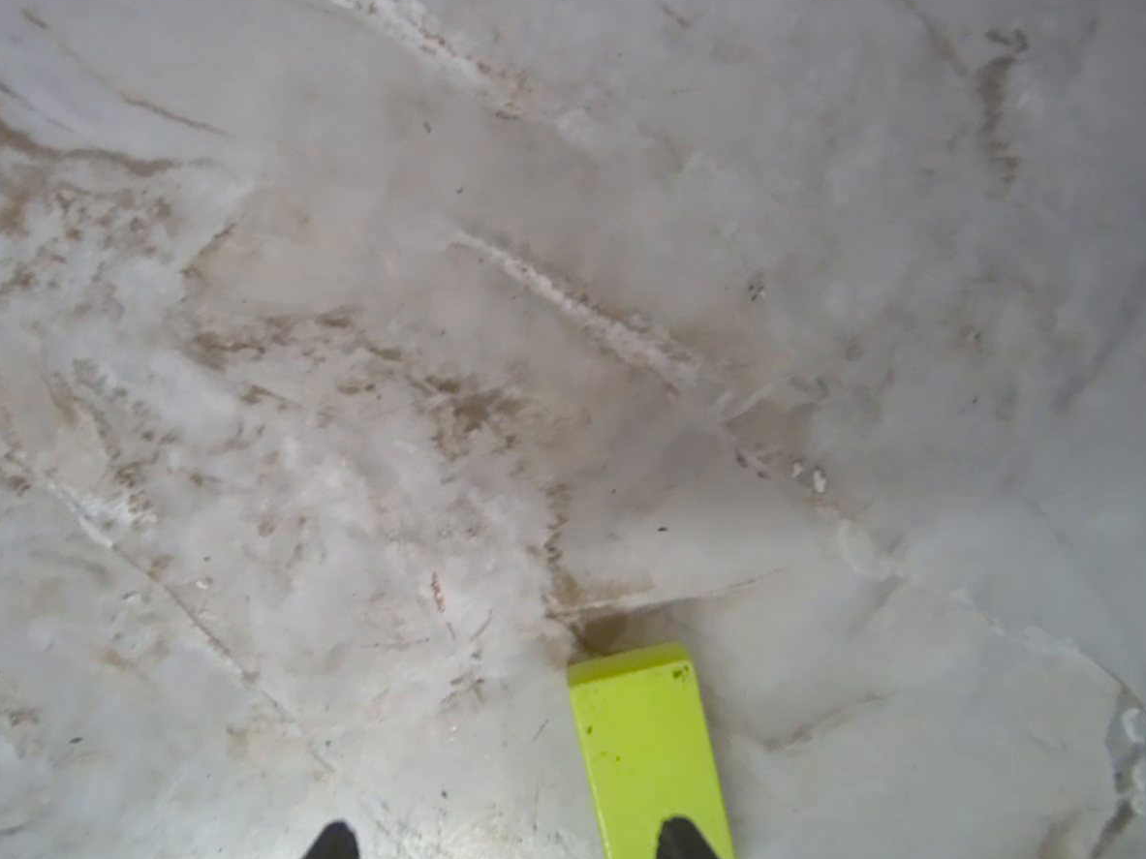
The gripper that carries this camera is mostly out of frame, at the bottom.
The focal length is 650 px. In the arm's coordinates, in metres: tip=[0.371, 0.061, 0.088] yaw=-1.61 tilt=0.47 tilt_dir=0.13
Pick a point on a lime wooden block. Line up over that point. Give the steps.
Lime wooden block: at (635, 700)
Going straight down, the gripper lands at: (526, 692)
Error right in the image: about 0.026 m
Error up in the image: about 0.003 m
Image right, in the arm's axes = (cos(yaw), sin(yaw)) = (cos(-1.61), sin(-1.61)) = (-0.039, -0.999)
Image up, in the arm's axes = (-sin(yaw), cos(yaw)) = (0.999, -0.039)
Move = error right * image right + error up * image up = 0.026 * (-0.039, -0.999) + 0.003 * (0.999, -0.039) = (0.002, -0.026) m
Goal = tip + move = (0.371, 0.061) + (0.002, -0.026) = (0.373, 0.035) m
Distance to move = sqrt(0.002^2 + (-0.026)^2) = 0.026 m
Lined up already (within 0.02 m)? 0.026 >= 0.02, so no
